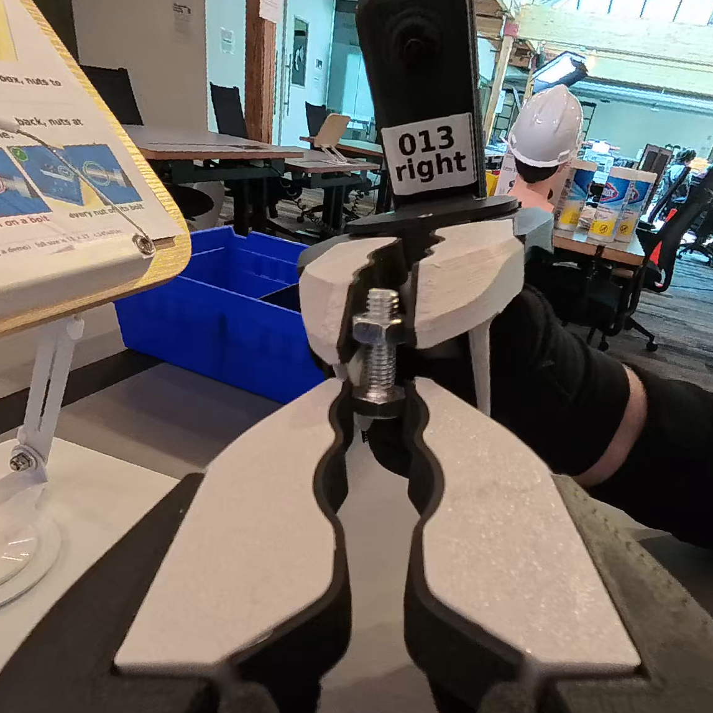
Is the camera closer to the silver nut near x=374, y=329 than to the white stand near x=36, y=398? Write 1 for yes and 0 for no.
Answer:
1
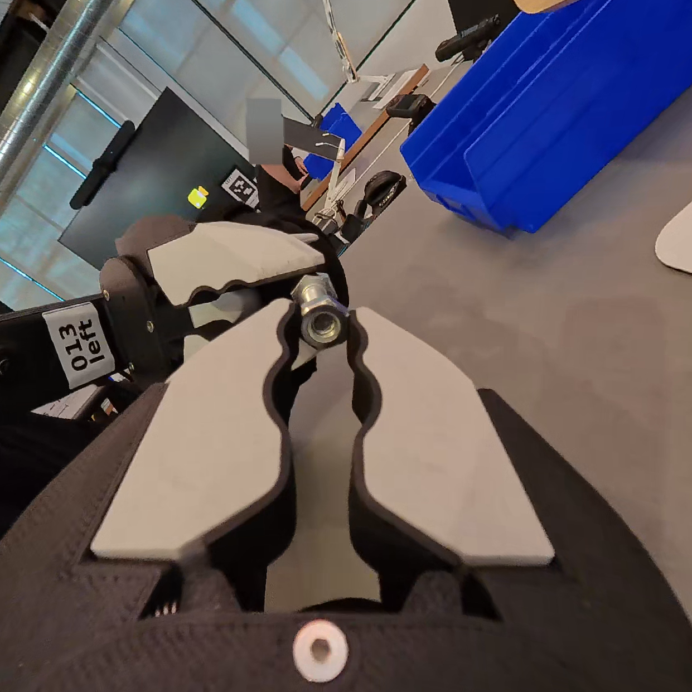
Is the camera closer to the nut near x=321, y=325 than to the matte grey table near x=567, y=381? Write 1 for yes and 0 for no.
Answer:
1
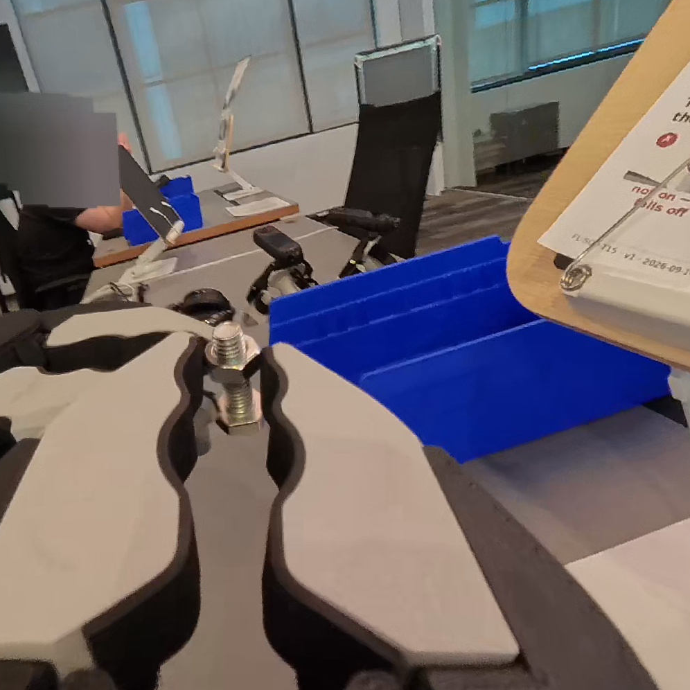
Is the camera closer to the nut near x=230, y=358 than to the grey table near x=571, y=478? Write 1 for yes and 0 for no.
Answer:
1
